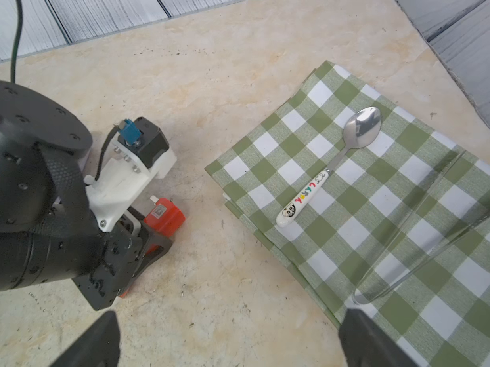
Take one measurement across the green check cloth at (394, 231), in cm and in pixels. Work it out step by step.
Actual size ≈ 21.8 cm
Endpoints: (335, 324), (453, 142)
Apparent size = √((453 − 335)² + (324 − 142)²) = 217 px
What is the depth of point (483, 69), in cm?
35.6
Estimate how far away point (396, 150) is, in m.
0.298
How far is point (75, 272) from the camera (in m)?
0.209
